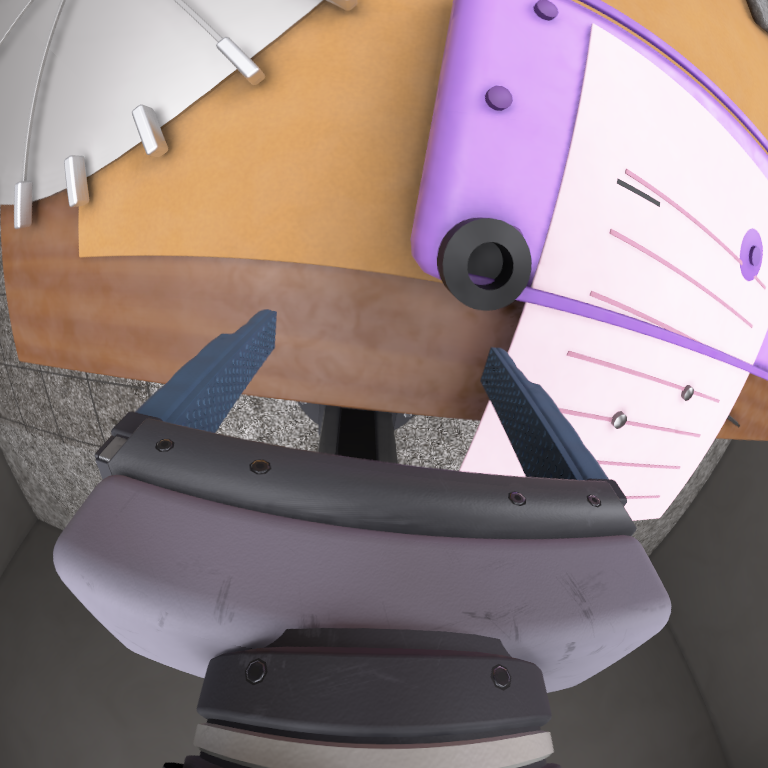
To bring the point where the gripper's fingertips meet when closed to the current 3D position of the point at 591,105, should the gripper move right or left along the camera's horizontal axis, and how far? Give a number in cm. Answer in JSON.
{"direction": "right", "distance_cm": 17.2}

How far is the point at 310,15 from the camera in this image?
0.20 metres

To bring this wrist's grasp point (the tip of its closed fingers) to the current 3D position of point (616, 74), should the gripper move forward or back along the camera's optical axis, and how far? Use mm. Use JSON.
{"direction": "back", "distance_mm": 37}

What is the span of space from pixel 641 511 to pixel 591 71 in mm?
588

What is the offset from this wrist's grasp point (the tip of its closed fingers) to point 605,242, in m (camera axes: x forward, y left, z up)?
(0.040, -0.194, 0.101)

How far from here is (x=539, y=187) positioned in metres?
0.23

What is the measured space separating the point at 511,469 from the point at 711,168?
41.0 cm

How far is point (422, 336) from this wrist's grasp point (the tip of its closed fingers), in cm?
17.0

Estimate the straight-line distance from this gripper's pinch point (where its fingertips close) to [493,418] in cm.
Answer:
16.8

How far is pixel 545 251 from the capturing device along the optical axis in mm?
251

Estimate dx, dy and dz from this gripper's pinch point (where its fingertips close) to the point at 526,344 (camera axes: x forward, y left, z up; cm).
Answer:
(8.3, -12.6, 1.2)

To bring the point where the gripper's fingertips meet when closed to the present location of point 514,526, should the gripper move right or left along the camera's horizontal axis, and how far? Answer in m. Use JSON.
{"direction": "right", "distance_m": 0.029}

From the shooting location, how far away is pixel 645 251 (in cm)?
24.8

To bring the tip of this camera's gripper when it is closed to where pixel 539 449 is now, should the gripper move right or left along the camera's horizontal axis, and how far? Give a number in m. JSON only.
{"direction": "right", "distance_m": 0.064}

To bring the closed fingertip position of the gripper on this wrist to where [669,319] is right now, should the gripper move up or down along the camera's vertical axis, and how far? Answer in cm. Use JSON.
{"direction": "up", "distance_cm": 4.6}

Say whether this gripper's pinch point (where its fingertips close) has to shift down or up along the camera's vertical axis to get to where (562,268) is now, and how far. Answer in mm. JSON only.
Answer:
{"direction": "up", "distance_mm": 74}

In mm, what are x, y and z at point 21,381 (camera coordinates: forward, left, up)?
(1120, 1869, 13)

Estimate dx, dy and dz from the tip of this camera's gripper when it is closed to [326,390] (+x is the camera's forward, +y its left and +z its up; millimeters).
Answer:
(186, 64, -30)

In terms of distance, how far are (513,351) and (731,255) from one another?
12.49 inches

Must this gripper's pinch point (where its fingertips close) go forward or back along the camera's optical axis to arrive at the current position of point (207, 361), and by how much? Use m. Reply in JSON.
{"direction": "back", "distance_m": 0.079}
